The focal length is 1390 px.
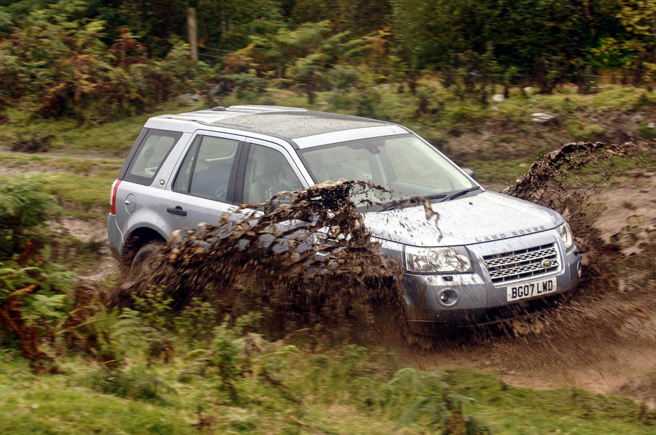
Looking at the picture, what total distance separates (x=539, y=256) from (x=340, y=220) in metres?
1.58

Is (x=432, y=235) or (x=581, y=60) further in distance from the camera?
(x=581, y=60)

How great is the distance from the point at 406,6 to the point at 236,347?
27821 mm

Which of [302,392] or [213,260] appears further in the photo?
[213,260]

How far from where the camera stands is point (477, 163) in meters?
22.5

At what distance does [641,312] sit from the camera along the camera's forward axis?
11281 millimetres

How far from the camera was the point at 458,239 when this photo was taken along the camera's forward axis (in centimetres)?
1033

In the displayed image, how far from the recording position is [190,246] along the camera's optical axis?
11.9 metres

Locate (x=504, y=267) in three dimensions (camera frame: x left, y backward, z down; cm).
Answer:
(-131, -1026, 37)

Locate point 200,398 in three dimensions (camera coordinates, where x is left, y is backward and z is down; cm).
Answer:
(74, -811, 106)

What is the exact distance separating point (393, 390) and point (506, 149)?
47.6 feet

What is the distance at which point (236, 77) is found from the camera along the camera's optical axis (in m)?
31.9

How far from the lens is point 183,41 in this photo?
38.9 metres

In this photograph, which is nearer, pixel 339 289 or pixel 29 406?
pixel 29 406

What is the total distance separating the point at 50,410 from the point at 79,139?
2304 centimetres

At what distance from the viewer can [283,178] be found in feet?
39.8

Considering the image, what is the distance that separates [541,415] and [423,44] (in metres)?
27.8

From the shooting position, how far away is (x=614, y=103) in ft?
78.4

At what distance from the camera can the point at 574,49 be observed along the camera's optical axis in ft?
112

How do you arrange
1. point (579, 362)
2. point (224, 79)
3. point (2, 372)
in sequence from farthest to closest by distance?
point (224, 79) > point (579, 362) > point (2, 372)

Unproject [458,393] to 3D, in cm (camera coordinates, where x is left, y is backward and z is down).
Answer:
(-88, -933, 119)

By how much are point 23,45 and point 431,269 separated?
25.4 metres

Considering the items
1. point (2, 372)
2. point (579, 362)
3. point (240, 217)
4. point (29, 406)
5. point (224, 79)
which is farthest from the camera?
point (224, 79)
